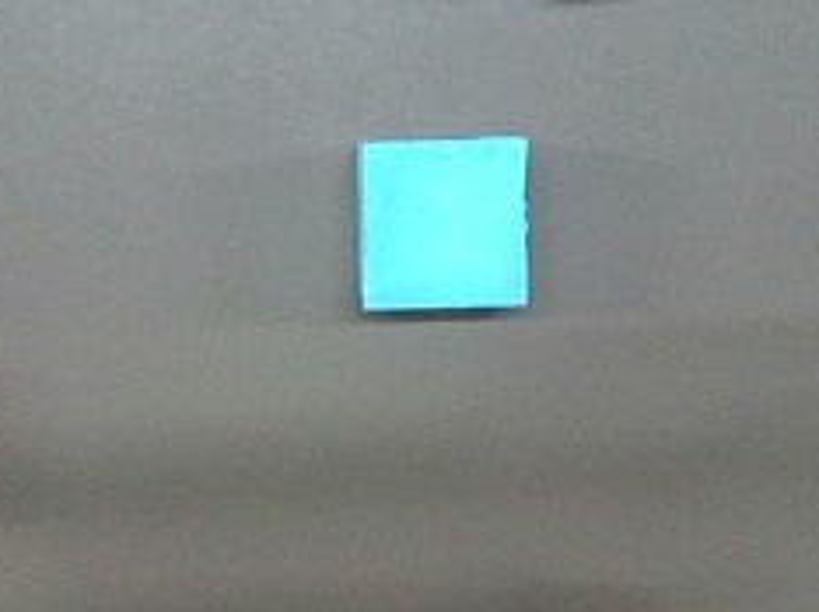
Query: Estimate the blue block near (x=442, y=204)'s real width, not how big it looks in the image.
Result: From the image, the width of the blue block near (x=442, y=204) is estimated at 2.3 in.
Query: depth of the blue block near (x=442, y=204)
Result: Relative to the camera, the blue block near (x=442, y=204) sits at a depth of 19.1 in.
